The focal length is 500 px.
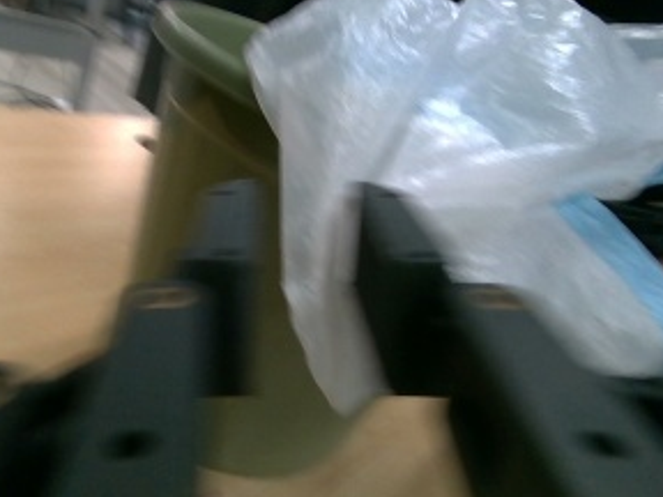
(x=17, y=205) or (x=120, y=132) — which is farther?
(x=120, y=132)

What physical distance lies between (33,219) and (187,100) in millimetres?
253

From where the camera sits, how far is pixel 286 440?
0.26m

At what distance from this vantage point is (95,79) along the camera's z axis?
8.459 ft

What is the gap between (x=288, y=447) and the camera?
10.30 inches

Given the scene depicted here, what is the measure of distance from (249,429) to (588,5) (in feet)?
3.97

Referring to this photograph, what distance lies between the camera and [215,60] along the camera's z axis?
0.580ft

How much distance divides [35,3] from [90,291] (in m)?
3.14

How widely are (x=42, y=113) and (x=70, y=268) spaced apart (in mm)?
293

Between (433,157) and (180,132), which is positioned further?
(180,132)

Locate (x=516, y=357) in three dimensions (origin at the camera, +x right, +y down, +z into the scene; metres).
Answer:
(0.023, 0.014, 0.067)

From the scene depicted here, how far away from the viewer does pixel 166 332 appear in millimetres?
68

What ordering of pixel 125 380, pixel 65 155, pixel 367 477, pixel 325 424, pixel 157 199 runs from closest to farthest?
1. pixel 125 380
2. pixel 157 199
3. pixel 325 424
4. pixel 367 477
5. pixel 65 155

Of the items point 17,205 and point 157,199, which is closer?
point 157,199

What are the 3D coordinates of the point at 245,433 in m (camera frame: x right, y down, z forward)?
(-0.044, 0.093, 0.249)

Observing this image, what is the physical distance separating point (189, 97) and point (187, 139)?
0.65 inches

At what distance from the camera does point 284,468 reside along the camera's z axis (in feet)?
0.90

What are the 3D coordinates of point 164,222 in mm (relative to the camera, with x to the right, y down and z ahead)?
(-75, -12, 218)

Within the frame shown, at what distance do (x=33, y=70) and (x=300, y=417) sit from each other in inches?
104.29

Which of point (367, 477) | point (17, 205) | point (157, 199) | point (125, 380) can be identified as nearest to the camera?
point (125, 380)

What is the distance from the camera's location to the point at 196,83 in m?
0.18

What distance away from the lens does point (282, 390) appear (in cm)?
23.3

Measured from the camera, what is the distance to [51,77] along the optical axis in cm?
227.8
